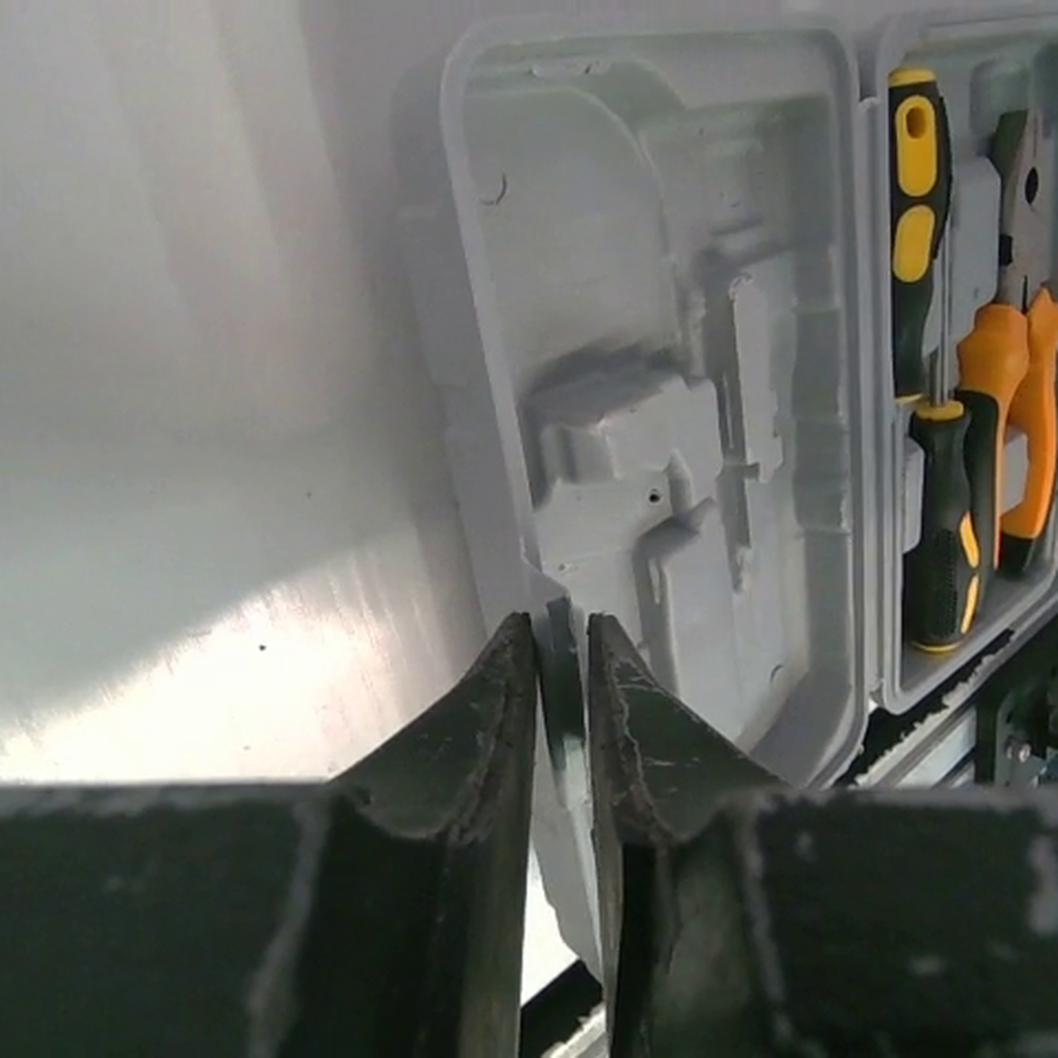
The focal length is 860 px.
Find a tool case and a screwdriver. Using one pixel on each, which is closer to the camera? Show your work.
Tool case: at (646, 210), depth ≈ 18.0 cm
Screwdriver: at (942, 563), depth ≈ 27.5 cm
Comparison: 18.0 < 27.5
Answer: tool case
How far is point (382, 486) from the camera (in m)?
0.16
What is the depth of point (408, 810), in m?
0.07
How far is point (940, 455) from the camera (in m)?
0.26
